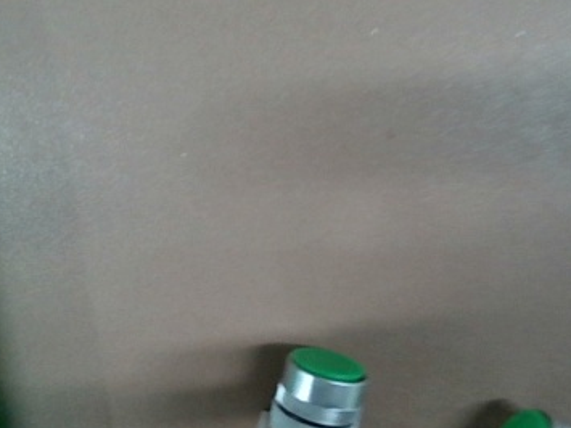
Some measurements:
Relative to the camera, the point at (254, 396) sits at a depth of 213 mm.
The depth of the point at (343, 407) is 185 mm.
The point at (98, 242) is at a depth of 204 mm.
